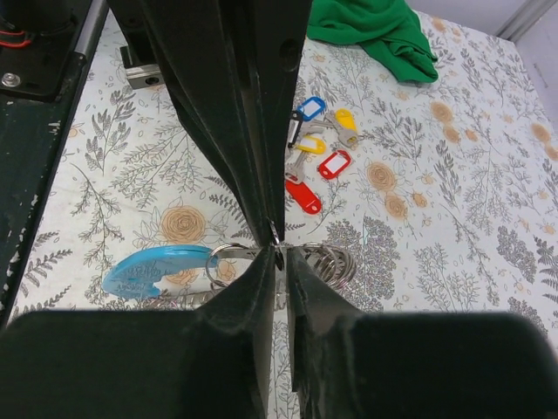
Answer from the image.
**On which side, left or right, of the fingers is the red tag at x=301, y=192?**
right

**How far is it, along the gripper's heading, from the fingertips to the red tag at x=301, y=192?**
I'd say 6.6 in.

